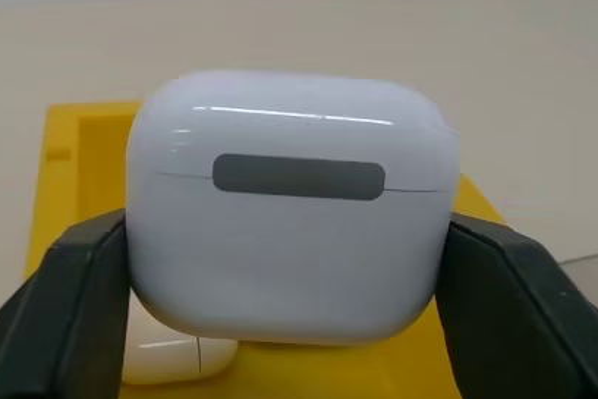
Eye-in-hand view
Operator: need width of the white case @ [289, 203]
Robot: 5 cm
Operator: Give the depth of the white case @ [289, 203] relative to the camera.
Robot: 9 cm
